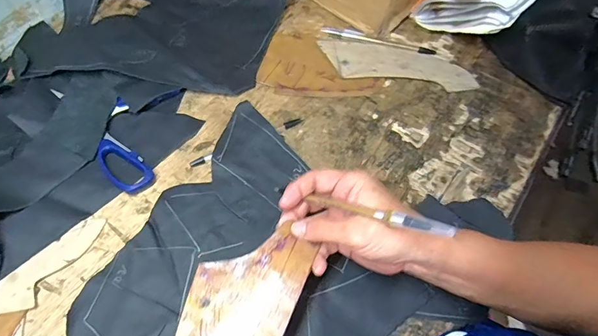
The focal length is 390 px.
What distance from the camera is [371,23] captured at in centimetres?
52.9

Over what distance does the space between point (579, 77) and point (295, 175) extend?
35.7cm

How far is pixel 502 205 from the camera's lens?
42.8 centimetres

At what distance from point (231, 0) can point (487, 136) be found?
0.378m

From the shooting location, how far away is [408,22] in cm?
56.3

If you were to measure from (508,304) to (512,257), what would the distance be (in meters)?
0.043

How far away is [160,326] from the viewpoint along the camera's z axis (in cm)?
33.2

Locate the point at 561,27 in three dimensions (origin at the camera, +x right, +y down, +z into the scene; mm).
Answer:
(290, -156, 480)

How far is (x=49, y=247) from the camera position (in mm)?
357

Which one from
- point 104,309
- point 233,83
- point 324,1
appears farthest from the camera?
point 324,1

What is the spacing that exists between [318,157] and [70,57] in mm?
327

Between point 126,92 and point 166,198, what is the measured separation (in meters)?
0.150

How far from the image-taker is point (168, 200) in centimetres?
39.3

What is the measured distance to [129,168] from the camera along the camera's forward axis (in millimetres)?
409

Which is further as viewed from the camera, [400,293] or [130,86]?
[130,86]

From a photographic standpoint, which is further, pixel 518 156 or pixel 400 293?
pixel 518 156

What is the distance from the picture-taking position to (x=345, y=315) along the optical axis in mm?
350

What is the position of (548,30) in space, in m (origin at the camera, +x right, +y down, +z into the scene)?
(0.280, -0.155, 0.487)

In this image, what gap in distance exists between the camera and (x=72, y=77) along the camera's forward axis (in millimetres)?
454

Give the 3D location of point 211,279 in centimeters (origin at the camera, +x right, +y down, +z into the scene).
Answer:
(-6.9, 8.8, 29.8)

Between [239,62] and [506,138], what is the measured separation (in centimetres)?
32.6

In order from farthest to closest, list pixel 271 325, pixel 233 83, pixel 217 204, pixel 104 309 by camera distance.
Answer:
pixel 233 83 → pixel 217 204 → pixel 104 309 → pixel 271 325

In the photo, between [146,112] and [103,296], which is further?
[146,112]
